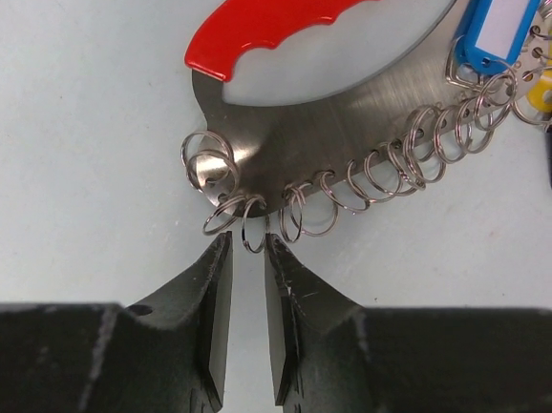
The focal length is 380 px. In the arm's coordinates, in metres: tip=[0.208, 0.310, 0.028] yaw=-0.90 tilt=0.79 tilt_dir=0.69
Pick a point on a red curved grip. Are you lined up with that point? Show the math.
Red curved grip: pixel (277, 6)
Where the gripper would land if it went straight down: (248, 235)
Offset right in the image ≈ 0.013 m
Offset up in the image ≈ 0.093 m
Image right, in the arm's axes = (cos(yaw), sin(yaw)) = (cos(-0.90), sin(-0.90)) = (0.622, -0.783)
Image up, in the arm's axes = (-sin(yaw), cos(yaw)) = (0.783, 0.622)
Move = offset right * image right + offset up * image up = 0.013 * (0.622, -0.783) + 0.093 * (0.783, 0.622) = (0.081, 0.048) m
Goal = tip + move = (0.208, 0.310) + (0.081, 0.048) = (0.289, 0.358) m
Length of the move = sqrt(0.081^2 + 0.048^2) = 0.094 m
Lined up (within 0.02 m)? 0.094 >= 0.02, so no
